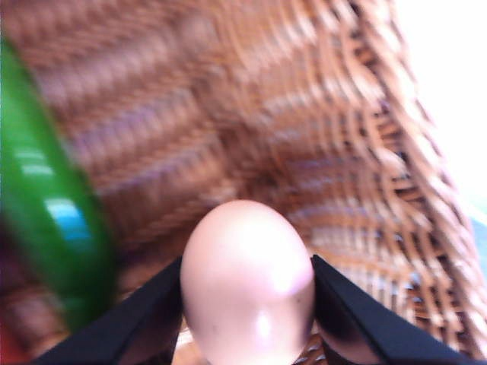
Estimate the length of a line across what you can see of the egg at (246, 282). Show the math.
True span ~ 3.7 cm
Endpoints: (181, 282), (313, 282)
Apparent span = 313 - 181 = 132 px
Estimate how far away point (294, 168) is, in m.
0.131
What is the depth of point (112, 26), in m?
0.116
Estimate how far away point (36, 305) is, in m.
0.120
